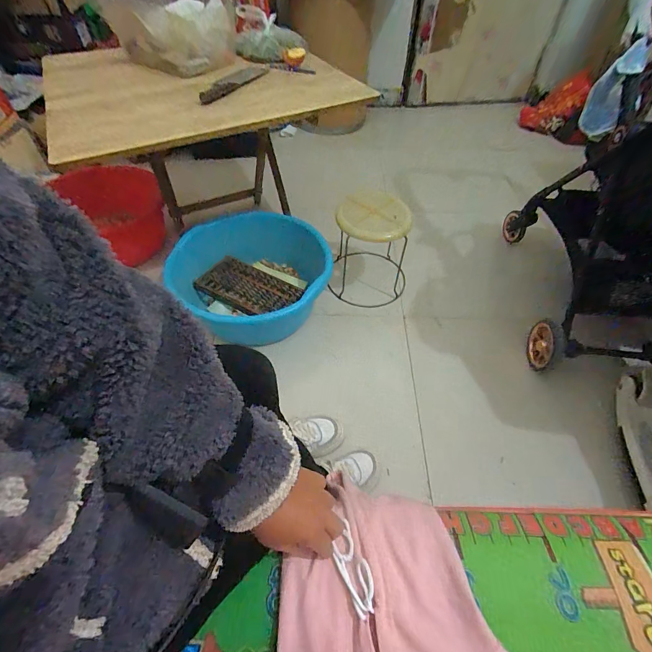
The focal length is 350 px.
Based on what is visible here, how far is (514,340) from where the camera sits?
3.443 feet

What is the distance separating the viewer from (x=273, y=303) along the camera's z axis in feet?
3.562

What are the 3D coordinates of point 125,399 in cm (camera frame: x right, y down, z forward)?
(-13.1, 4.8, 22.9)

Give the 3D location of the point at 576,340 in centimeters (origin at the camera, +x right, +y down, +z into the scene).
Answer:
(68.0, 3.8, 95.0)

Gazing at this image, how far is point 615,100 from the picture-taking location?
2.682ft

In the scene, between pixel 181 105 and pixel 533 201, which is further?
pixel 533 201

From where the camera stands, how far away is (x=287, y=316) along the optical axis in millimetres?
939

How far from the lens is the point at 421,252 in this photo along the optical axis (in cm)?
131.2

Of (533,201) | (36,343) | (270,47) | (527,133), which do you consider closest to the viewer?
(36,343)

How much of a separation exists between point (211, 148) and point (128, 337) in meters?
1.724

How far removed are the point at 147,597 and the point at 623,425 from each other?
3.510ft

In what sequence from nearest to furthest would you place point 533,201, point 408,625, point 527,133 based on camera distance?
1. point 408,625
2. point 533,201
3. point 527,133

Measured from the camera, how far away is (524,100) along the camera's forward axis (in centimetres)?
201.9

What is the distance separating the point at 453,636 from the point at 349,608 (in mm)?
104

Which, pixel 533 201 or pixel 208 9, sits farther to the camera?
pixel 533 201

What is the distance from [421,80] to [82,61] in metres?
1.564

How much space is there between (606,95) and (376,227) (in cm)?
59.9

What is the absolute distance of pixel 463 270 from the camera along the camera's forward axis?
1.243 meters

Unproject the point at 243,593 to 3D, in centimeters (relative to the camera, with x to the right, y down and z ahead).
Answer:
(-8.7, 28.3, 37.1)

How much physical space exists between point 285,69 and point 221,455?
39.74 inches

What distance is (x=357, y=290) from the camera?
1196mm

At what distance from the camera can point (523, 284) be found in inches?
45.22

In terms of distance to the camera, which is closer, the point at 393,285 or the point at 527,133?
the point at 393,285
